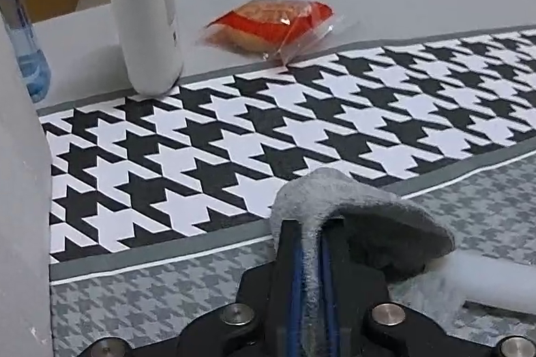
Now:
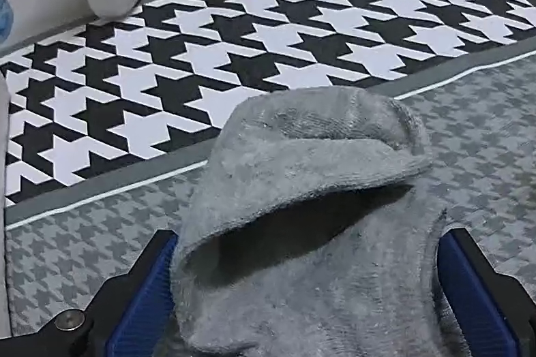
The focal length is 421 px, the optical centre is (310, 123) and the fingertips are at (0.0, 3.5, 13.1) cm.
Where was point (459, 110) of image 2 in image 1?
[462, 208]
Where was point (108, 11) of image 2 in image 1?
[147, 89]
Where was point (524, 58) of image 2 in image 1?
[522, 159]
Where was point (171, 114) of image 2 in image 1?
[210, 196]
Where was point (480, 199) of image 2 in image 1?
[477, 286]
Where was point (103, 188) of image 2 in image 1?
[148, 258]
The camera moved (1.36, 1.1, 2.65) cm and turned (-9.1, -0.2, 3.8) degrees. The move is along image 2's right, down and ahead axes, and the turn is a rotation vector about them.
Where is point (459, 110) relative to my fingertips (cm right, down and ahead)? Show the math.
Match in image 1: (462, 208)
Lens distortion: too large to triangulate
Depth ≈ 17.1 cm
Right of the camera ≈ 6.3 cm
Down from the camera ≈ -0.5 cm
From the fingertips = (right, down, depth) - fingertips = (6.3, -0.5, 17.1) - (0.0, 3.5, 13.1) = (6.3, -4.0, 4.0) cm
Would closing now pinch that exact spot? no
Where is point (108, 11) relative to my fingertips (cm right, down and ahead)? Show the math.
Match in image 1: (147, 89)
Lens distortion: too large to triangulate
Depth ≈ 21.4 cm
Right of the camera ≈ -11.5 cm
Down from the camera ≈ -6.3 cm
From the fingertips = (right, down, depth) - fingertips = (-11.5, -6.3, 21.4) - (0.0, 3.5, 13.1) = (-11.5, -9.8, 8.3) cm
Would closing now pinch that exact spot? no
